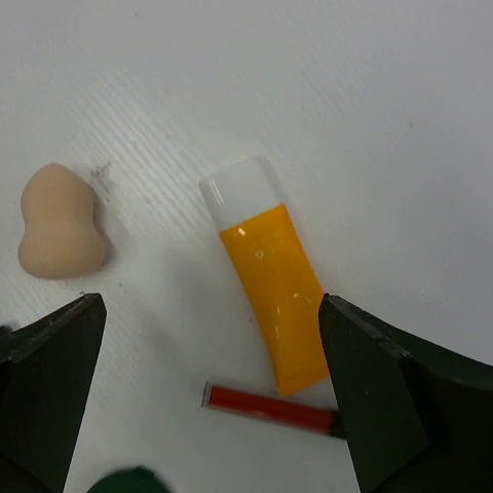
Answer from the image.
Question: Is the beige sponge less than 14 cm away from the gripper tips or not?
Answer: yes

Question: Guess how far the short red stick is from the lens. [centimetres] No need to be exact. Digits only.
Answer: 20

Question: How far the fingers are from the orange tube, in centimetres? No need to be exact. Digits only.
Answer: 5

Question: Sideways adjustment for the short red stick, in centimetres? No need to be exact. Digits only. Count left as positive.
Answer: -3

